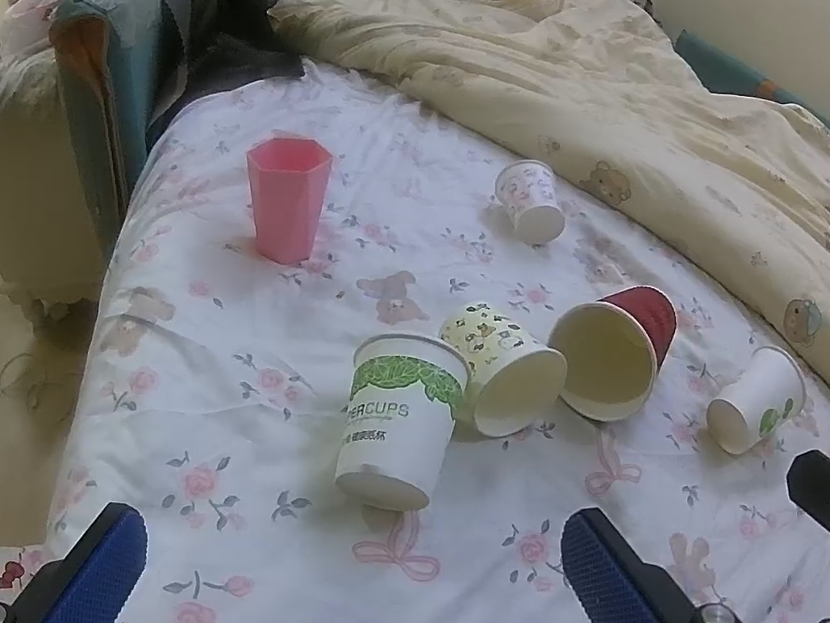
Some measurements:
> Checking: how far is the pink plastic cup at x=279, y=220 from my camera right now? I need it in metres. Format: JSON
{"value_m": 0.386}
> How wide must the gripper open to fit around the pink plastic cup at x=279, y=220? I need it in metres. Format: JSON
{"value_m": 0.057}
